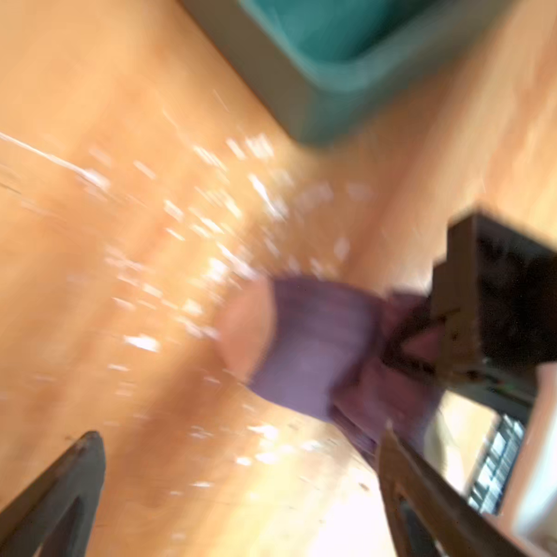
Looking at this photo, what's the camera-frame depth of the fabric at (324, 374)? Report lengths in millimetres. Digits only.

211

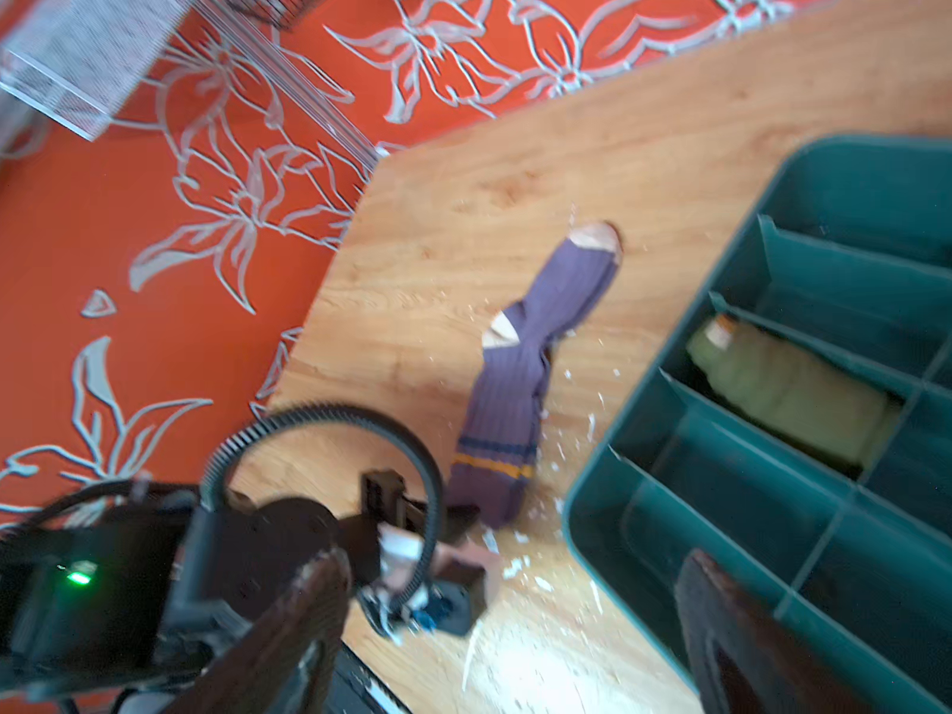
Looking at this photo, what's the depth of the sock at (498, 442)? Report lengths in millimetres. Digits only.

404

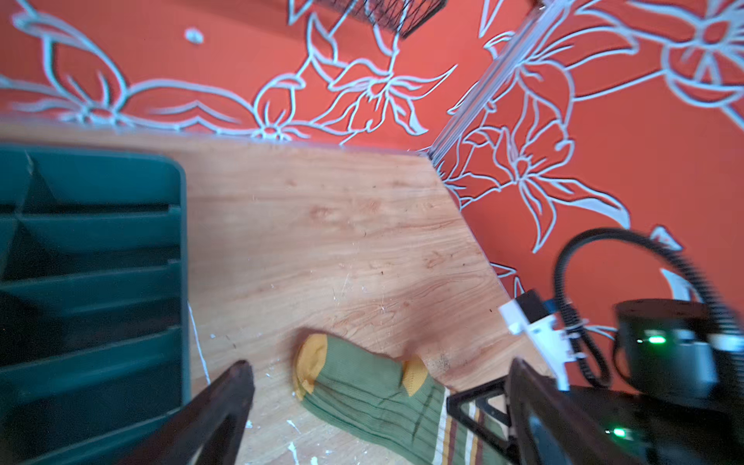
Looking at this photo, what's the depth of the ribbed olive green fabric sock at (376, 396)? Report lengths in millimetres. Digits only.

335

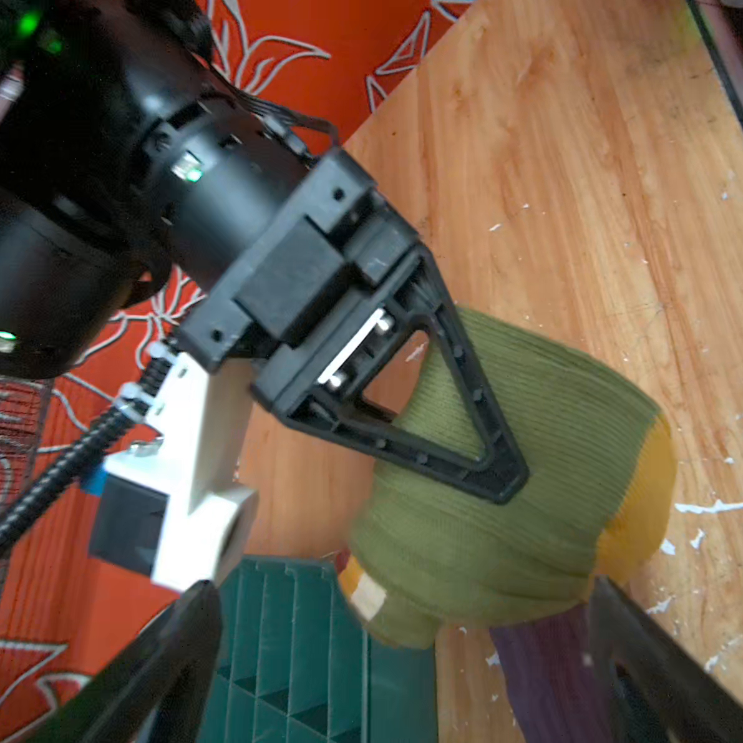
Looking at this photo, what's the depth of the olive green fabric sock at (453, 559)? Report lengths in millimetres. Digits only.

133

